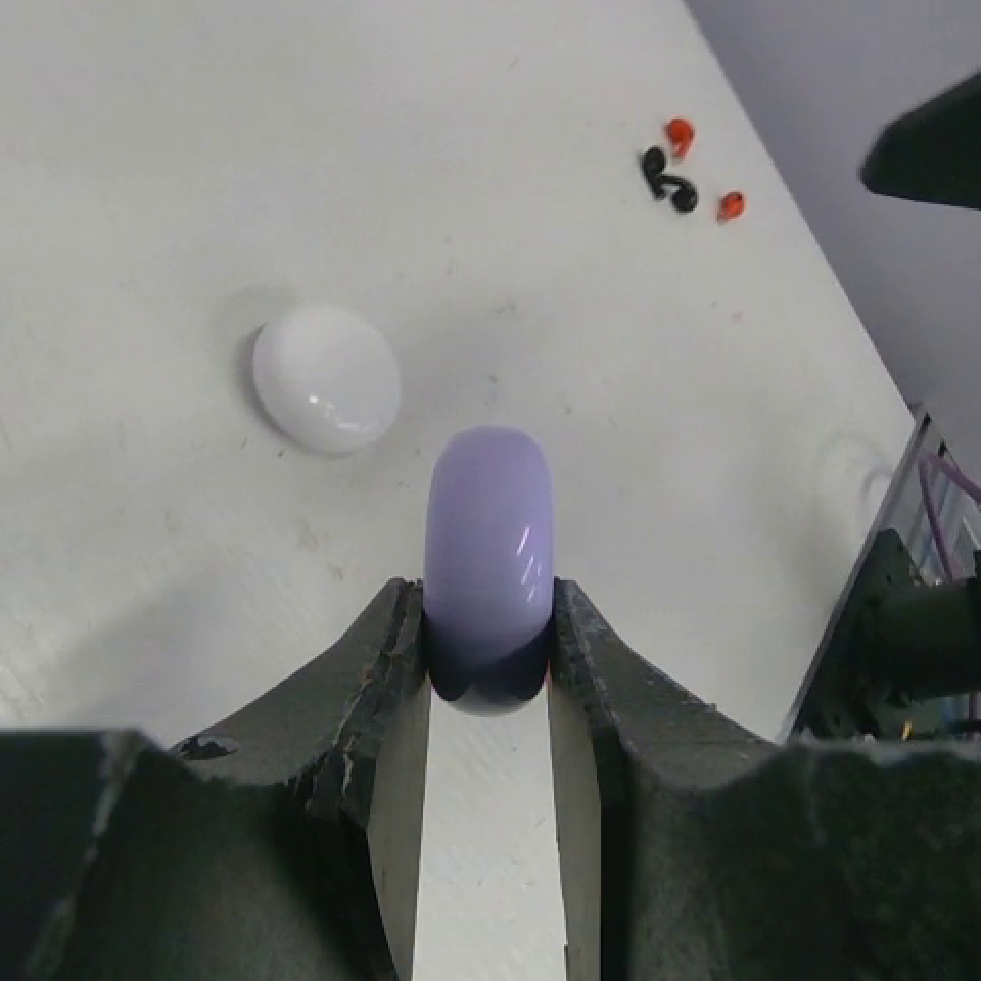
Input: Edge to edge, how wide is the glossy white round plastic case in cm?
Output: 4.7
Input: How far does the camera sit from the glossy white round plastic case in cm?
Output: 24.6
